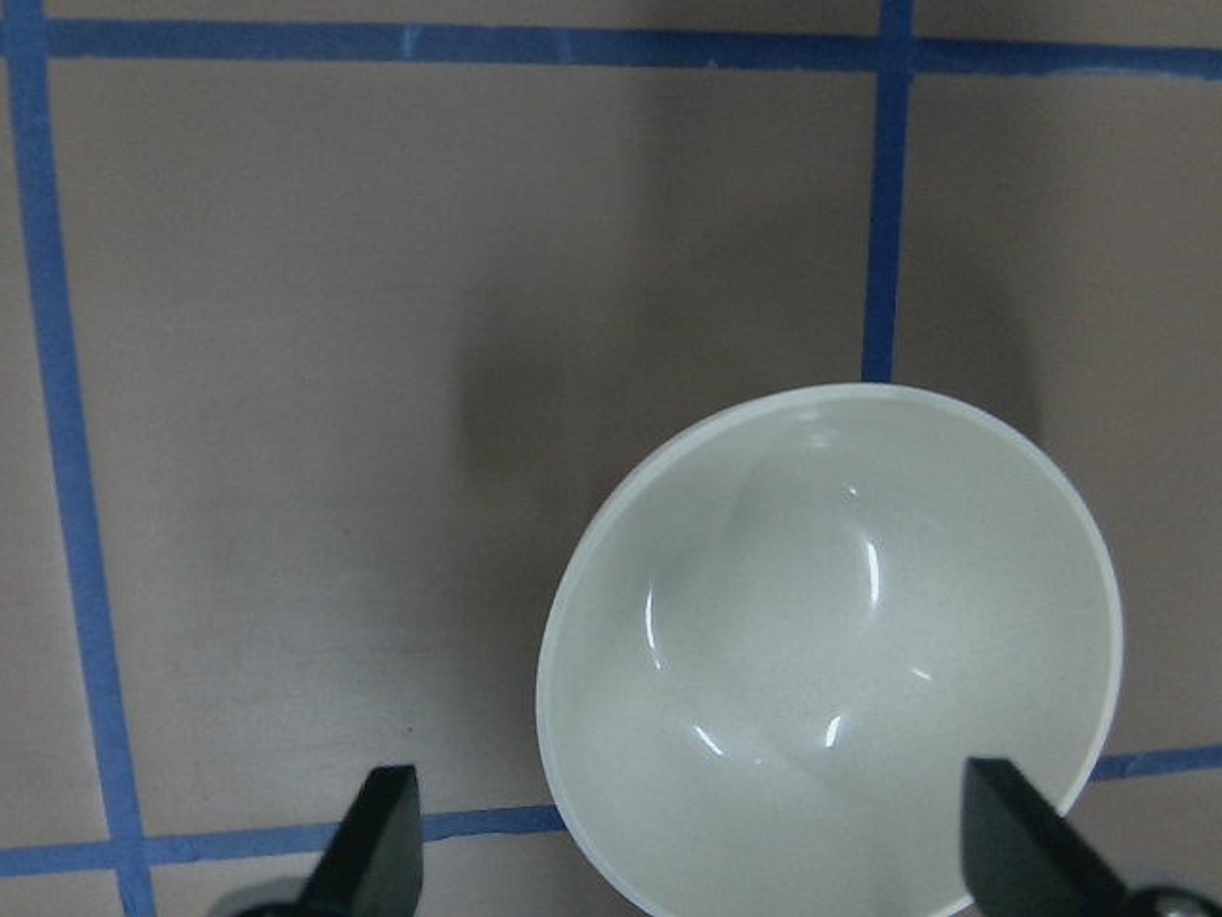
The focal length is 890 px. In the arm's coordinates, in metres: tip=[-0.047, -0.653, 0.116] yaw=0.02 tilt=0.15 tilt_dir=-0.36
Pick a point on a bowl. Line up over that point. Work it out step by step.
Bowl: pixel (842, 593)
Spot straight below the gripper: (606, 583)
Offset right in the image ~ 0.077 m
Offset up in the image ~ -0.008 m
Image right, in the arm's axes = (cos(yaw), sin(yaw)) = (cos(0.02), sin(0.02)) = (1.000, 0.020)
Image up, in the arm's axes = (-sin(yaw), cos(yaw)) = (-0.020, 1.000)
Move = offset right * image right + offset up * image up = 0.077 * (1.000, 0.020) + (-0.008) * (-0.020, 1.000) = (0.077, -0.006) m
Goal = tip + move = (-0.047, -0.653) + (0.077, -0.006) = (0.030, -0.659) m
Distance to move = sqrt(0.077**2 + (-0.006)**2) = 0.077 m
Lined up already (within 0.02 m)? 0.077 >= 0.02, so no
